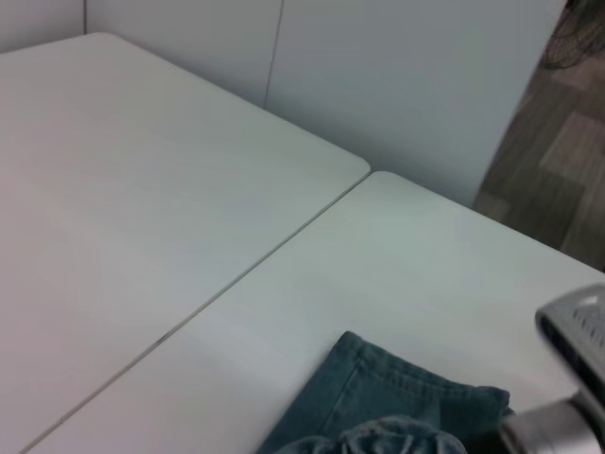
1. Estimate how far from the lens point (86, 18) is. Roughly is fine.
110 cm or so.
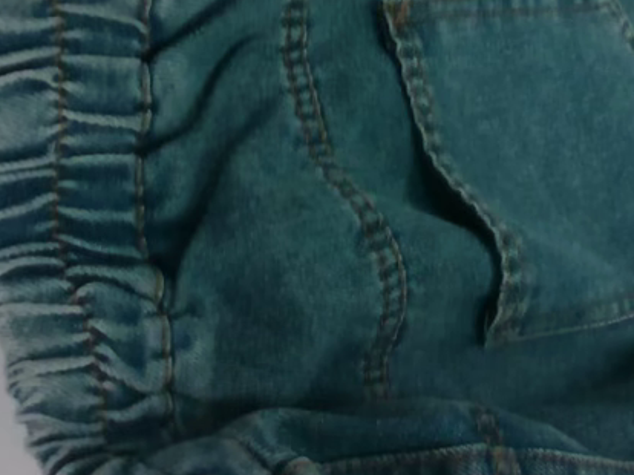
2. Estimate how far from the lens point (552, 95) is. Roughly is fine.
31 cm or so.
